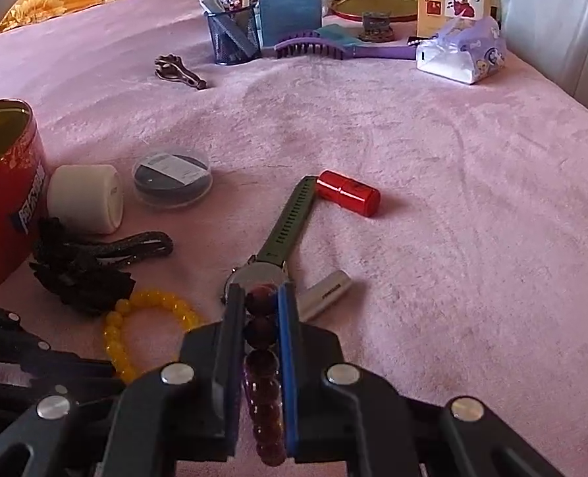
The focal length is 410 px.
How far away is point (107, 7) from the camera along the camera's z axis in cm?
107.4

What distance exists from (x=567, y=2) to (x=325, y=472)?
1159 mm

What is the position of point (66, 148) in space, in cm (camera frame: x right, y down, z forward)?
(-26.8, -10.2, 41.4)

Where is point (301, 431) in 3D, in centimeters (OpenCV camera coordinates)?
(0.2, 3.8, 7.2)

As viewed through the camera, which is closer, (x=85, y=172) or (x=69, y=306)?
(x=69, y=306)

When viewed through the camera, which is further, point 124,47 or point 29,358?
point 124,47

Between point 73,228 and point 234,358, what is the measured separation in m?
0.261

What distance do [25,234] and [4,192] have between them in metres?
0.043

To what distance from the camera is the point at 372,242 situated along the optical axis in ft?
1.009

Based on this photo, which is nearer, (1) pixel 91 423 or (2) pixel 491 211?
(1) pixel 91 423

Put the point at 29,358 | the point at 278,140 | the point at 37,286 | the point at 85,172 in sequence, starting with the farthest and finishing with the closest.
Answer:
the point at 278,140 → the point at 85,172 → the point at 37,286 → the point at 29,358

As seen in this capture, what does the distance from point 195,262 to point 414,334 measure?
165 millimetres

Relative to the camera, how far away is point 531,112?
1.441 feet

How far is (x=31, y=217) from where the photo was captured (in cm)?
28.8

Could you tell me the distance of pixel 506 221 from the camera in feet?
0.994

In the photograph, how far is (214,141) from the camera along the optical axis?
1.402 ft

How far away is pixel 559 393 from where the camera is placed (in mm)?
188

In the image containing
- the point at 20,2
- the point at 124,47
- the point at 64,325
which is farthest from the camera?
the point at 20,2

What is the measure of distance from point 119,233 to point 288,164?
0.571ft

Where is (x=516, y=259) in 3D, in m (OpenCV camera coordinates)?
(0.168, 0.020, 0.272)

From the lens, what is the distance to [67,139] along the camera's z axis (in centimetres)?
43.0

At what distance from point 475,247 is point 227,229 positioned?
0.197 meters

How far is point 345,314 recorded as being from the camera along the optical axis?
25.8 centimetres
